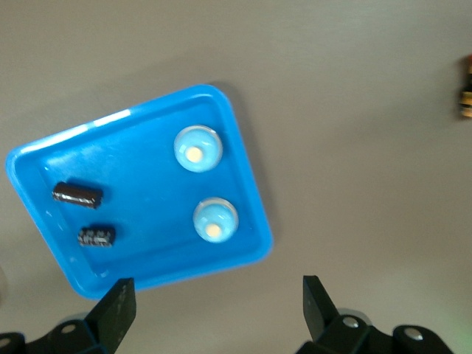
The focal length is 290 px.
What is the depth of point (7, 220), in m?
0.454
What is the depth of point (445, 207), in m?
0.418
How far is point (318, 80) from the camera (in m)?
0.372
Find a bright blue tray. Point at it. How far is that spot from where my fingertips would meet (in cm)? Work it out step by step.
Where the fingertips would meet: at (218, 282), depth ~ 16.4 cm
Bright blue tray: at (119, 154), depth ~ 41.2 cm
Forward = object depth - fingertip depth = 41.2 - 16.4 = 24.8 cm
Right of the fingertips ~ -16.1 cm
Down from the fingertips ~ -9.4 cm
Distance = sqrt(forward**2 + right**2 + down**2) = sqrt(24.8**2 + (-16.1)**2 + (-9.4)**2) = 31.0 cm
